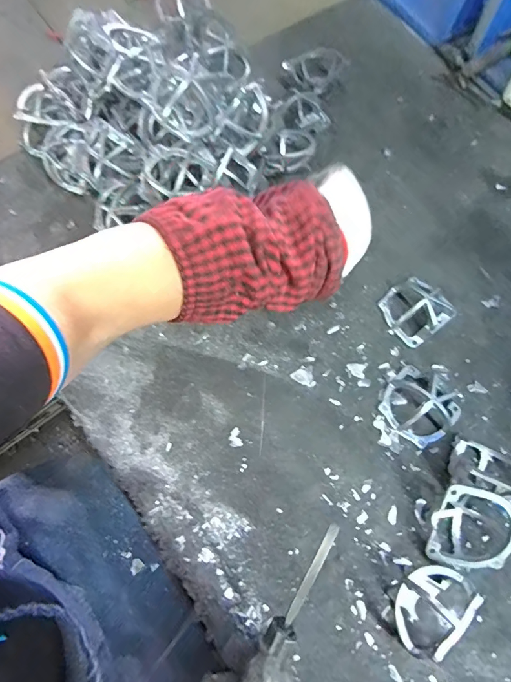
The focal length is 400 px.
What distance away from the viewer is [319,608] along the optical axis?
392 mm

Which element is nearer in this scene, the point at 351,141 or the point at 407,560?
the point at 407,560

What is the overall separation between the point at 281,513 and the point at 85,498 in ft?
0.799

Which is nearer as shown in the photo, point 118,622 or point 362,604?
point 362,604

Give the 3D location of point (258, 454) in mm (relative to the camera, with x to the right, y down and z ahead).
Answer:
(4, 128, 446)

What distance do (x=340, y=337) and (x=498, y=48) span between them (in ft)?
1.818

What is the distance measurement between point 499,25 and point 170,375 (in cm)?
73.8

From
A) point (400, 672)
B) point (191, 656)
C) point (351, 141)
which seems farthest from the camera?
point (351, 141)

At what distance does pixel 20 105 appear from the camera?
1.858 ft

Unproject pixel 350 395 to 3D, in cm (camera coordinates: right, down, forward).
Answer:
(11.3, 6.5, 46.9)

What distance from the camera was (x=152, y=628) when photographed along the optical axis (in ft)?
1.456

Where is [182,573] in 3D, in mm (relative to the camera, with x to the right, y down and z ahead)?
(-76, 242, 406)

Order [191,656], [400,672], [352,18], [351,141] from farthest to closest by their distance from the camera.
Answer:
[352,18] > [351,141] > [191,656] > [400,672]

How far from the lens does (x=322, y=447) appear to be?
445 mm

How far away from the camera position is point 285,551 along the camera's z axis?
0.412 meters

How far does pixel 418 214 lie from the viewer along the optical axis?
0.563 metres

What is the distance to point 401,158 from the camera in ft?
1.955

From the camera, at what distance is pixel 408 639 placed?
34.7cm

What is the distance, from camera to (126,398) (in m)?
0.471

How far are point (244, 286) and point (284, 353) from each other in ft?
0.613

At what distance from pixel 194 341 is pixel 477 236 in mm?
412

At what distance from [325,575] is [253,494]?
4.27 inches

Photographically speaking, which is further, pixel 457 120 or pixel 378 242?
pixel 457 120
